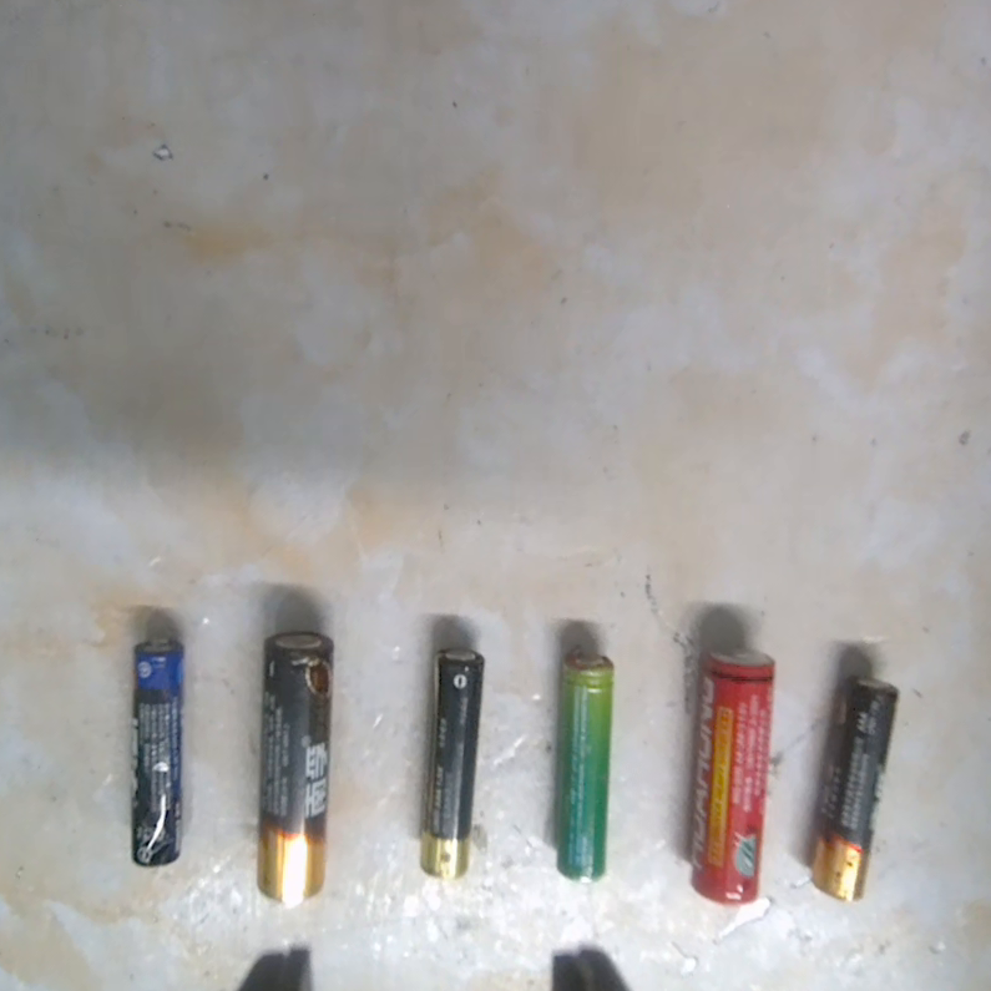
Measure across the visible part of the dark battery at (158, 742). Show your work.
True size ~ 4.3 cm
Edge pixels: (157, 865), (159, 641)
Size in pixels = sqrt((159 - 157)**2 + (865 - 641)**2) = 224 px
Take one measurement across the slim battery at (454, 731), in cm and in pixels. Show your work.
True size ~ 4.5 cm
Edge pixels: (442, 878), (462, 648)
Size in pixels = sqrt((462 - 442)**2 + (878 - 648)**2) = 231 px
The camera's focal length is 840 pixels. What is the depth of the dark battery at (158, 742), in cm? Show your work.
Distance = focal length * true size / size in pixels = 840 * 4.3 / 224 = 16.1 cm
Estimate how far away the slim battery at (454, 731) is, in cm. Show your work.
Distance = focal length * true size / size in pixels = 840 * 4.5 / 231 = 16.4 cm
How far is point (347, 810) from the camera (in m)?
0.177
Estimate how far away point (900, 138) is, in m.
0.165
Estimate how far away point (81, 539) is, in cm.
16.8
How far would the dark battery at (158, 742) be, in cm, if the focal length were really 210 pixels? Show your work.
Distance = focal length * true size / size in pixels = 210 * 4.3 / 224 = 4.0 cm
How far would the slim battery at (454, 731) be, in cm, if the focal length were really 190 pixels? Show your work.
Distance = focal length * true size / size in pixels = 190 * 4.5 / 231 = 3.7 cm
